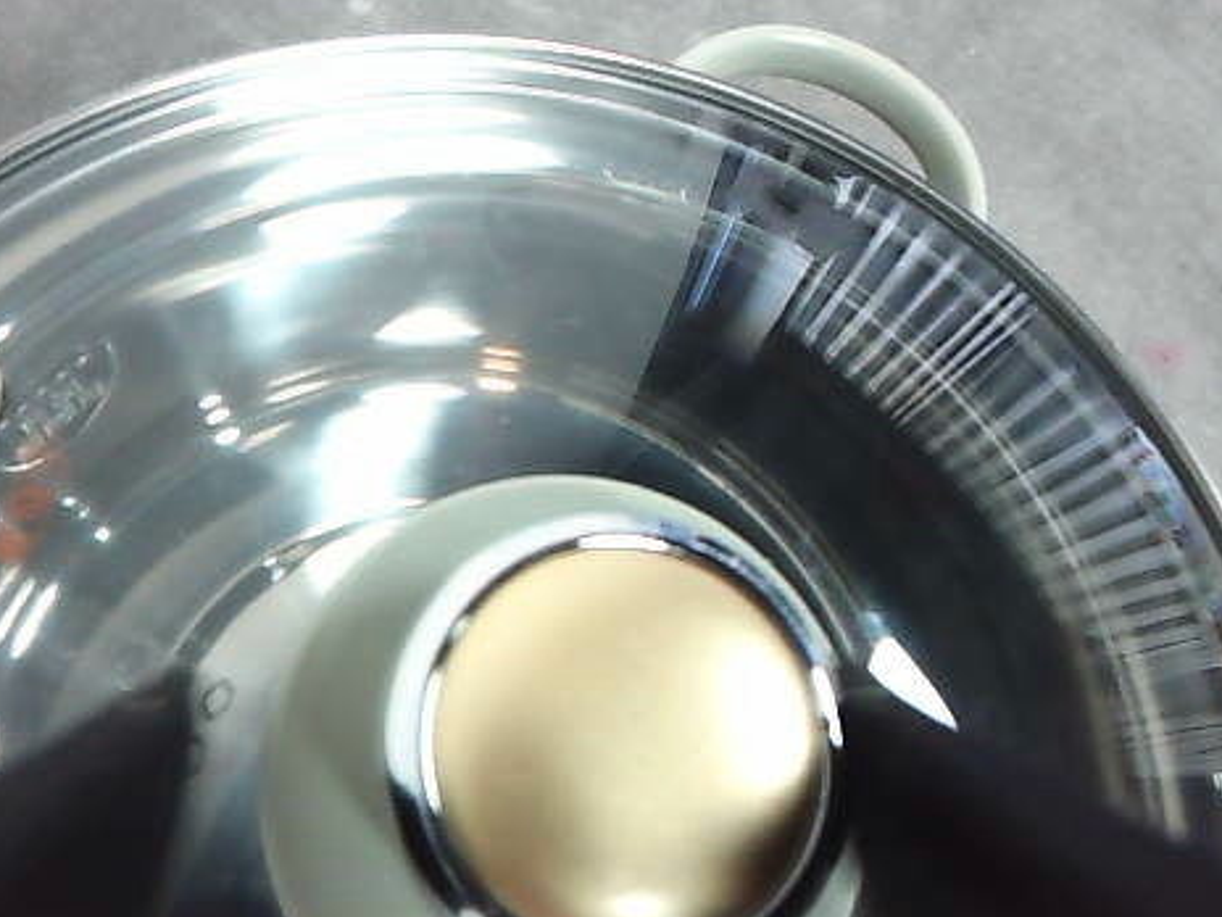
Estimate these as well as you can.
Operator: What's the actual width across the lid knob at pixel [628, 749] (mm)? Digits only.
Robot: 38
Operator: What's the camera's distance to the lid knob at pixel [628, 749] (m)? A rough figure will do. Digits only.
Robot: 0.11
